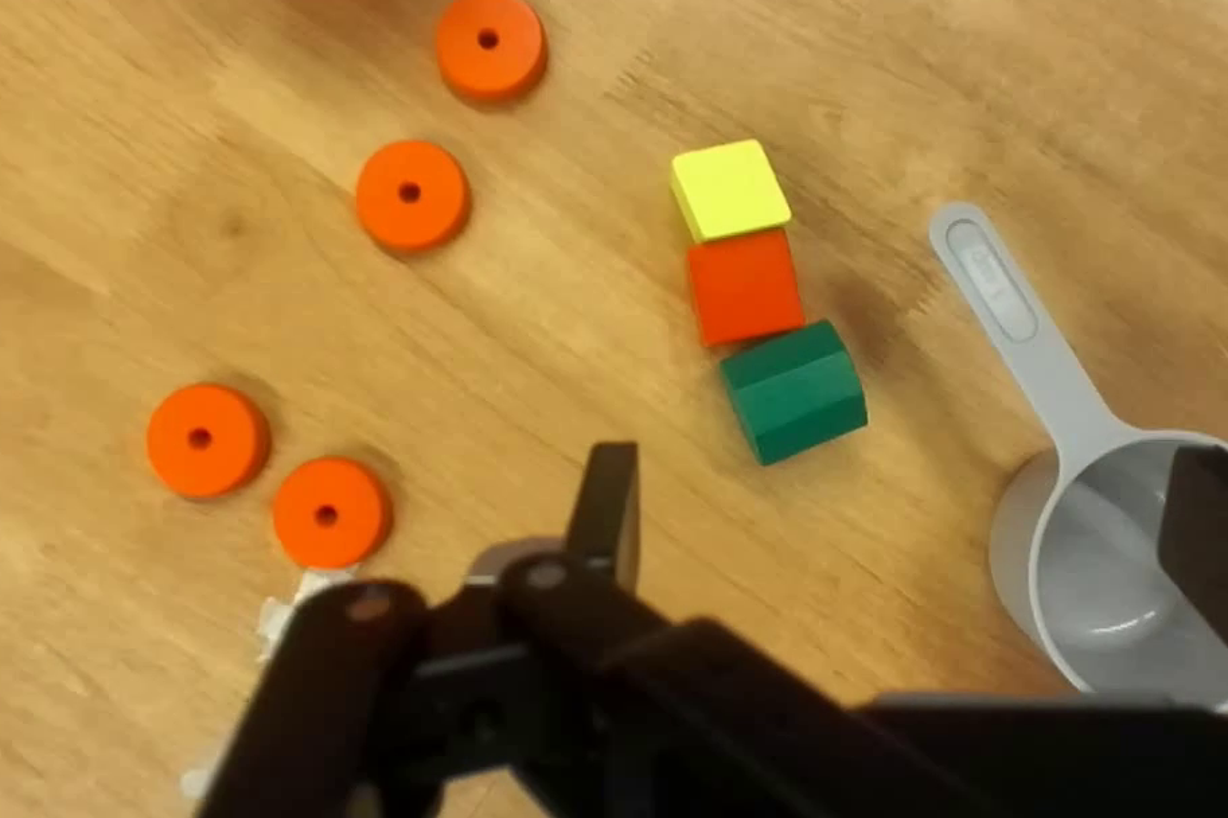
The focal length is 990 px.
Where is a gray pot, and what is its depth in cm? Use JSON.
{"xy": [1110, 587], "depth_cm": 34.5}
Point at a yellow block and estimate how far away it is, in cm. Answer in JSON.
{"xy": [731, 193], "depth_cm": 31.0}
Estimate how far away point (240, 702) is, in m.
0.330
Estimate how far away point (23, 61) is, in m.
0.332
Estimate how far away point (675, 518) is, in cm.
34.0
